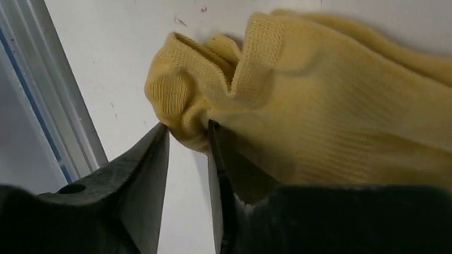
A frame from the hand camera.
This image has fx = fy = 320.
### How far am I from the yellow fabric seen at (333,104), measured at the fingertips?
71 mm.

